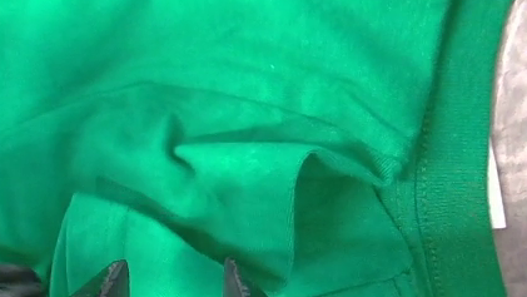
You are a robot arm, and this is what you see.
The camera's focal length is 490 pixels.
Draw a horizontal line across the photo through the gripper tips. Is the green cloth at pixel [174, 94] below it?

no

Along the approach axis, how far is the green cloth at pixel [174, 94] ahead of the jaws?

approximately 0.061 meters

